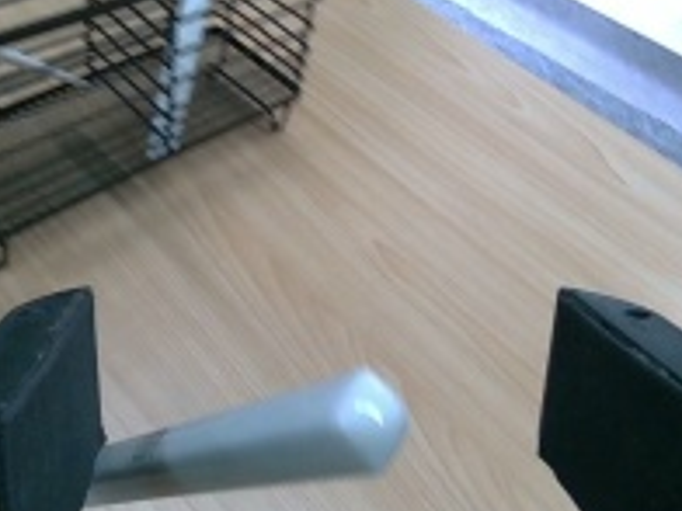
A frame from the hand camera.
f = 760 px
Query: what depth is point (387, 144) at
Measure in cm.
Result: approx. 47cm
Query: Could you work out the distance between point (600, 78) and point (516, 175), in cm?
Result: approx. 146cm
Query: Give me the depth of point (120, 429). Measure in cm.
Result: approx. 31cm
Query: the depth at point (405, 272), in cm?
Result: approx. 40cm
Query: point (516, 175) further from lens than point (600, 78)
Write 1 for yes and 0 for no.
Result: 0
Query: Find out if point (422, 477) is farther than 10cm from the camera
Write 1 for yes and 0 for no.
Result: 1
